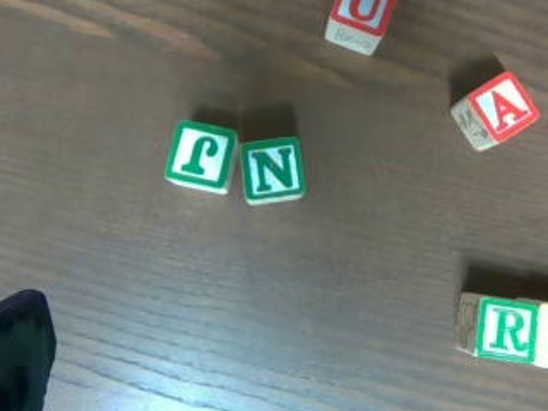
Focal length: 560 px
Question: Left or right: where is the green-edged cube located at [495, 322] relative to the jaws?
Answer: Right.

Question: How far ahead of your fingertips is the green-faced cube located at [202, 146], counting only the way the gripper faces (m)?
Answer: 0.170 m.

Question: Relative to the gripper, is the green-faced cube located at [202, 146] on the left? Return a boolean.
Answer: True

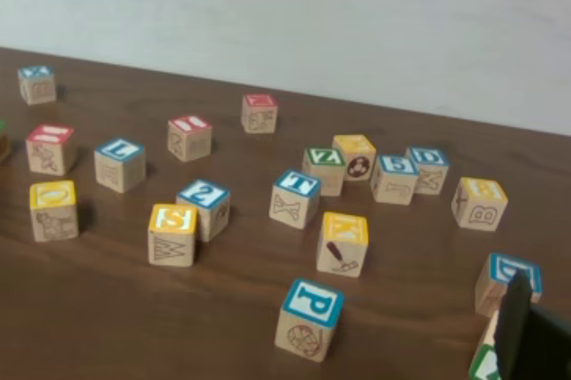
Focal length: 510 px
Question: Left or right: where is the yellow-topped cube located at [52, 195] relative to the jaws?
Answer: Left.

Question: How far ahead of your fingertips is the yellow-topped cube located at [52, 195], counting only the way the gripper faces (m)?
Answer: 0.242 m.

